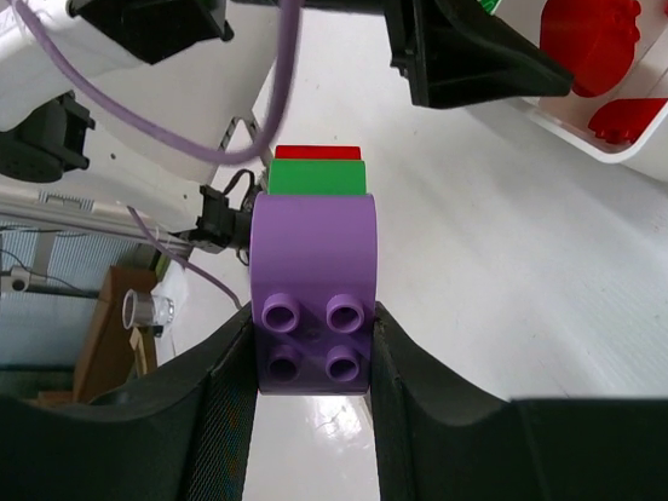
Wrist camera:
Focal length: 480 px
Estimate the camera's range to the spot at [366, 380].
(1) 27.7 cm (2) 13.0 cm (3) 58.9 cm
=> 2
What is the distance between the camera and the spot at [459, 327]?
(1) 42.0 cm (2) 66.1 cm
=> 1
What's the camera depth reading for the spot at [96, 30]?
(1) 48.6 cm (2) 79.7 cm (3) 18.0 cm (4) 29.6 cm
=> 4
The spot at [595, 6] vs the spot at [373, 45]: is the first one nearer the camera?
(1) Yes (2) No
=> 1
